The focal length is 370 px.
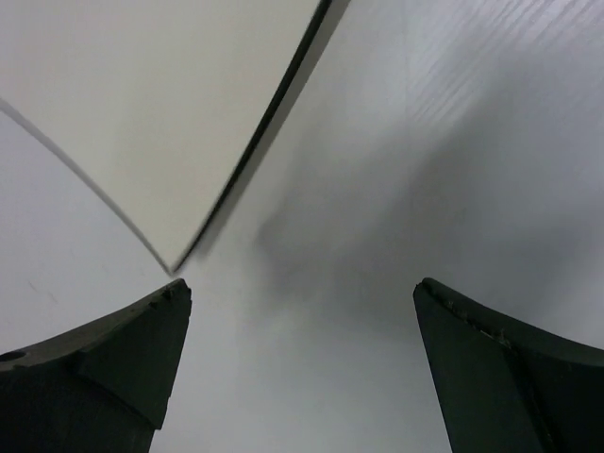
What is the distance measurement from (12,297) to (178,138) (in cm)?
28.7

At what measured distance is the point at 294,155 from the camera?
17.3 centimetres

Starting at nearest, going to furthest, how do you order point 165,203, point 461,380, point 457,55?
point 461,380 → point 457,55 → point 165,203

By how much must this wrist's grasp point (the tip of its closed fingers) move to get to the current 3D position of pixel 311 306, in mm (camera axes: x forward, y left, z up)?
(51, -5, -18)

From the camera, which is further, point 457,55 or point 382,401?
point 382,401

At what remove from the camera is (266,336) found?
223 mm

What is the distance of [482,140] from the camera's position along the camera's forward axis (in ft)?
0.45

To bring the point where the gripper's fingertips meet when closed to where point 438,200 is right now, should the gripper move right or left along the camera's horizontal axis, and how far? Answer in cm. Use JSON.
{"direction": "right", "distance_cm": 5.6}

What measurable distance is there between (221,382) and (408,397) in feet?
0.43

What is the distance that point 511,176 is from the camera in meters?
0.14

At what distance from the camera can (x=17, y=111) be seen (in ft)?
0.81

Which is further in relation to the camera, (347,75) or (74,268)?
(74,268)

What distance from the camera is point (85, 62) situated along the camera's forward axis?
0.657ft

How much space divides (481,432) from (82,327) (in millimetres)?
106

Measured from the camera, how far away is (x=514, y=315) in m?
0.16

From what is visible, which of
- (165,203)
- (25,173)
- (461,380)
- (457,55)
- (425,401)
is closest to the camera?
(461,380)

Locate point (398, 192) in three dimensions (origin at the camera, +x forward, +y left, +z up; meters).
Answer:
(0.159, -0.039, 0.016)

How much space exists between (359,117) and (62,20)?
0.554 feet

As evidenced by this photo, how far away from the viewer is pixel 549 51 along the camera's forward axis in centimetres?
12.1

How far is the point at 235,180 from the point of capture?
19.4 centimetres

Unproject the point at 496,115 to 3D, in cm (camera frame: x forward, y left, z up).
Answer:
(13.4, -6.9, 4.1)

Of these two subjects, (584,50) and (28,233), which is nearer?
(584,50)

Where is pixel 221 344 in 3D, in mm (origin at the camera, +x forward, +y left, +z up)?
(244, 56, -76)

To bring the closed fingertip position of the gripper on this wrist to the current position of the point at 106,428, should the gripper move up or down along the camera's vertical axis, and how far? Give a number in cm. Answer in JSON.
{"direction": "down", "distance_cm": 2.3}

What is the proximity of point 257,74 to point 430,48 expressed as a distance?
7.5 centimetres

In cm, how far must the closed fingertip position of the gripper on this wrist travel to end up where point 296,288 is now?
5.2

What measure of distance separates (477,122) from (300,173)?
7.8cm
